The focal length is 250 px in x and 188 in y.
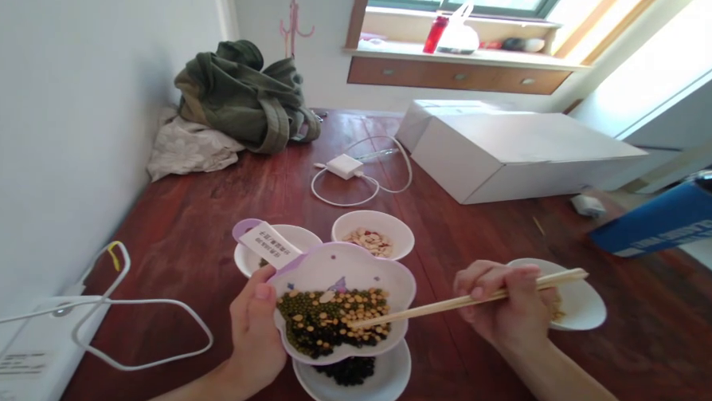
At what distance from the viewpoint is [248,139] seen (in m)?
0.564

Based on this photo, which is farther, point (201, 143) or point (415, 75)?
point (415, 75)

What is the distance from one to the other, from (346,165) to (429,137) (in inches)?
8.15

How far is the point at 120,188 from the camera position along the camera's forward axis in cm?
36.5

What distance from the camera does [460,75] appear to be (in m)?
1.895

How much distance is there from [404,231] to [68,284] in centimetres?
46.4

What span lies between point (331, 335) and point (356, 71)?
1905mm

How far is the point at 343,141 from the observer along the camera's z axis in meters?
0.706

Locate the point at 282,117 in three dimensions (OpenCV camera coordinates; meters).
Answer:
(-0.161, -0.235, 0.560)

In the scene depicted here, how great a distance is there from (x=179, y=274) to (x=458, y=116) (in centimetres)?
66.4

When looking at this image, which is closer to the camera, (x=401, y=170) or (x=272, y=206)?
(x=272, y=206)

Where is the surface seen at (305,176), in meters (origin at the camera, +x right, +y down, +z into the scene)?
(-0.111, -0.067, 0.545)

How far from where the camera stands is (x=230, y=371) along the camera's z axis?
18.2 centimetres

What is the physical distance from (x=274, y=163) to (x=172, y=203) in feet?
0.801

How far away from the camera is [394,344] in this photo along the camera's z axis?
0.748 ft

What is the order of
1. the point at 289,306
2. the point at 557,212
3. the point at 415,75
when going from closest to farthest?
the point at 289,306
the point at 557,212
the point at 415,75

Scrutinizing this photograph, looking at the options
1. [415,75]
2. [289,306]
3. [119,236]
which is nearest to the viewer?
[289,306]

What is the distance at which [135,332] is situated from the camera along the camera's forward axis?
0.235 metres

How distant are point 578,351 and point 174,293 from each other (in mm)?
537

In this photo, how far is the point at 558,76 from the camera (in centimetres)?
206.1

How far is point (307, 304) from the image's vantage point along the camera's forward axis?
0.235 meters

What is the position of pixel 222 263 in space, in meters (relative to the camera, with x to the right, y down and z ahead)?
(-0.196, 0.122, 0.333)
